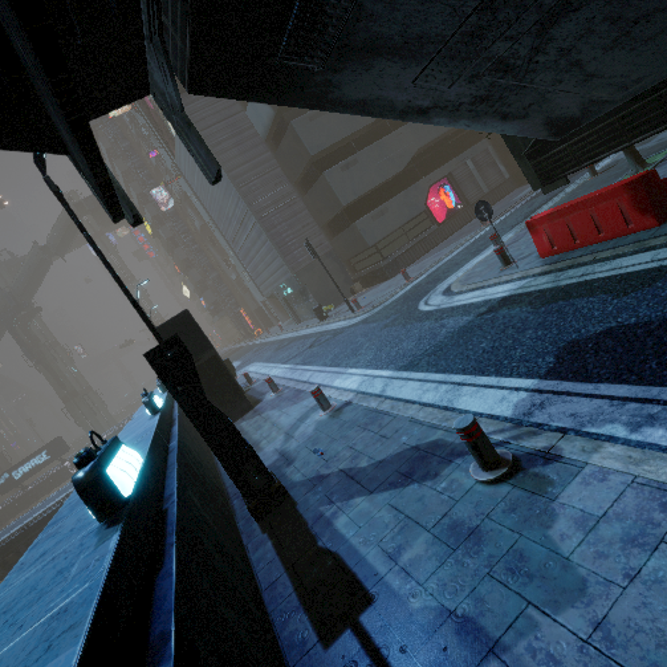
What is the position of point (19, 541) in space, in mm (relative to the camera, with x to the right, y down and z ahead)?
(-16499, 10857, 21856)

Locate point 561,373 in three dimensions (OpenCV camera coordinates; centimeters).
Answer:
(276, 47, 536)

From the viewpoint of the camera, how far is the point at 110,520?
120 inches

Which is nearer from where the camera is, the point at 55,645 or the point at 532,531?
the point at 55,645

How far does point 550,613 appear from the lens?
2936 millimetres

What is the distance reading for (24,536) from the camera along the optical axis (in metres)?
21.9

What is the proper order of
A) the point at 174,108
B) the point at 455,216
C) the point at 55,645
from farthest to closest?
the point at 455,216 > the point at 174,108 > the point at 55,645

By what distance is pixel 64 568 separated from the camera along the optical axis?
267 centimetres

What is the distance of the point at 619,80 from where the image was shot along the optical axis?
547cm

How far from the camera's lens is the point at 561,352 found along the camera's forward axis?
5803 millimetres

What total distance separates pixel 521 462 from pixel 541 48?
4.49m

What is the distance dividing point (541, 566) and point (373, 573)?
156 centimetres

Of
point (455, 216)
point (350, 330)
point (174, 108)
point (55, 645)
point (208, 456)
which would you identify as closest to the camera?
point (55, 645)

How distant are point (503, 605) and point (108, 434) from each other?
2314 inches

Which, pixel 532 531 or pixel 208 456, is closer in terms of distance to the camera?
pixel 532 531

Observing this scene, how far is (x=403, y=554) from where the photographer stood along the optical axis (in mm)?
4155

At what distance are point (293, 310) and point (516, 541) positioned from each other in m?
26.9

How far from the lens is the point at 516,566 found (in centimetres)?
338

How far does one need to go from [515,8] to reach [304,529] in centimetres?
625

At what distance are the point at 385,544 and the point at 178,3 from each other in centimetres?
571

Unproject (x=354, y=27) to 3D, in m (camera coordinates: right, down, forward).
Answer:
(0.21, -3.10, 4.16)

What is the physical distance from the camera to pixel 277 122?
75.1 feet

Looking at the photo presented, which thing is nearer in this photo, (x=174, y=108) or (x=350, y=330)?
(x=174, y=108)
